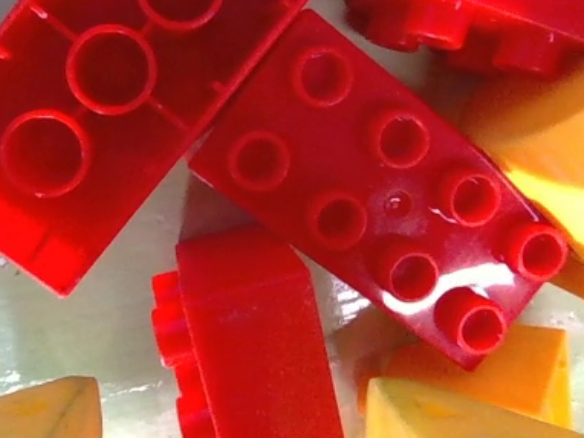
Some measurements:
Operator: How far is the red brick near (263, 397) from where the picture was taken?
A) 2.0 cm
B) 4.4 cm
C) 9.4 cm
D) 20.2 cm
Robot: C)
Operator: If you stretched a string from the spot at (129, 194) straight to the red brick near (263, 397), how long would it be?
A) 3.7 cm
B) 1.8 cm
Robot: A)
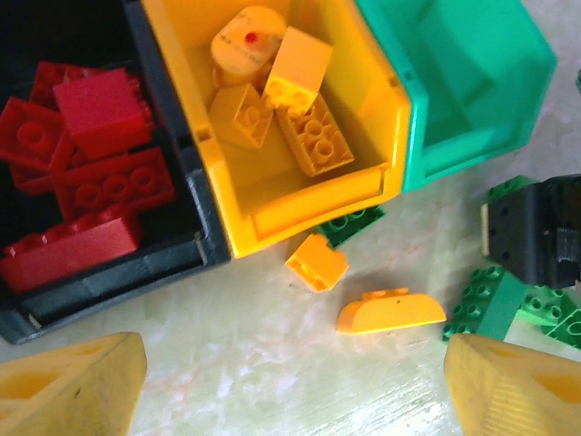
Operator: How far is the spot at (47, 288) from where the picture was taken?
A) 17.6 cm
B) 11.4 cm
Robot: A)
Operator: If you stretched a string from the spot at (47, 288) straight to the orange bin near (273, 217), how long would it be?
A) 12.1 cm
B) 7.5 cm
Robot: A)
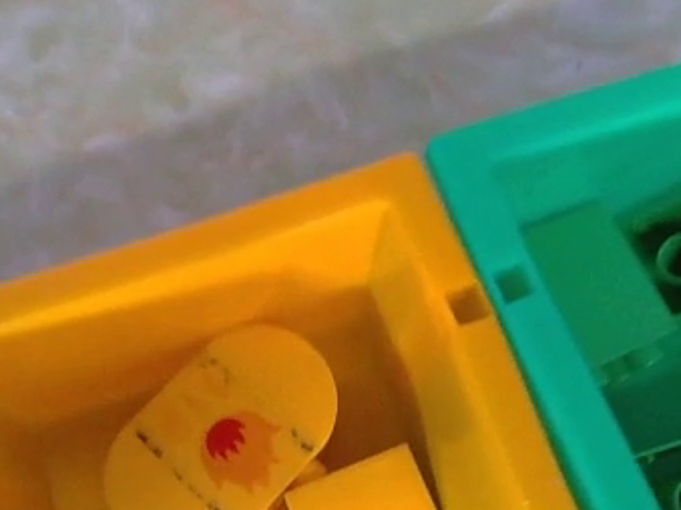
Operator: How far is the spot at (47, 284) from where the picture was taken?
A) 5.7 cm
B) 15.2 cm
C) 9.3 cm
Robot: B)
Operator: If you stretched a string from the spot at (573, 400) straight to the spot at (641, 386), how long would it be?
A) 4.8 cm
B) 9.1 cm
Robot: B)
